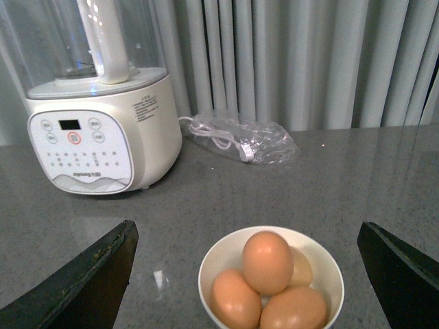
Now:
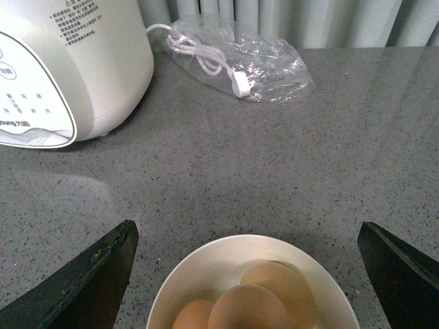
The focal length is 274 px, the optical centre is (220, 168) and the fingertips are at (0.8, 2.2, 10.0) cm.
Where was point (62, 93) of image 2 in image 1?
[130, 151]
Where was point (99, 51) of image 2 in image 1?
[154, 126]
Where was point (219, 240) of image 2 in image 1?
[242, 230]
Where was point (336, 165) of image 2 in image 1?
[321, 199]
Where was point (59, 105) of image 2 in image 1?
[126, 159]
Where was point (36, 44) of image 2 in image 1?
[121, 119]
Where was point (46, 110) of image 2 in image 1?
[116, 163]
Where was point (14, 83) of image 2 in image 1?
[101, 145]
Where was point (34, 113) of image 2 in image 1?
[107, 166]
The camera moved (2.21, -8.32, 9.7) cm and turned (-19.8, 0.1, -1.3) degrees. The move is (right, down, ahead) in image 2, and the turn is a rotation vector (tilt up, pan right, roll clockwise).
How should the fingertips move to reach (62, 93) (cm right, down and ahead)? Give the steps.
Same point in image 1: (130, 151)
Lens distortion: small
Without the rotation = (130, 151) rotated by (19.8, -0.1, 1.3) degrees = (123, 47)
Disparity in x = 123 - 62 = 61 px
Pixels from centre = 123 - 220 = -97 px
Depth = (focal length · move right - pixels from centre · move ahead) / disparity = (274 · 2.21 - (-97) · 9.7) / 61 = (605.54 - (-940.9)) / 61 = 1546.44 / 61 = 25.4 cm
Right of the camera ≈ -14.8 cm
Down from the camera ≈ -7.0 cm
From the fingertips = (right, down, depth) - fingertips = (-14.8, -7.0, 25.4) - (0.8, 2.2, 10.0) = (-15.6, -9.2, 15.4) cm
Between the fingers? no
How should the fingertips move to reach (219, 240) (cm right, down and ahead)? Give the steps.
Same point in image 1: (242, 230)
Lens distortion: small
Without the rotation = (242, 230) rotated by (19.8, -0.1, 1.3) degrees = (241, 135)
Disparity in y = 135 - 240 = -105 px
Pixels from centre = 135 - 168 = -33 px
Depth = (focal length · move down - pixels from centre · move ahead) / disparity = (274 · (-8.32) - (-33) · 9.7) / (-105) = (-2279.68 - (-320.1)) / (-105) = -1959.58 / (-105) = 18.7 cm
Right of the camera = (x - centre x) · depth / focal length = (219 - 220) · 18.7 / 274 = -0.1 cm
Down from the camera = (y - centre y) · depth / focal length = (240 - 168) · 18.7 / 274 = 4.9 cm
From the fingertips = (right, down, depth) - fingertips = (-0.1, 4.9, 18.7) - (0.8, 2.2, 10.0) = (-0.9, 2.7, 8.7) cm
Between the fingers? no
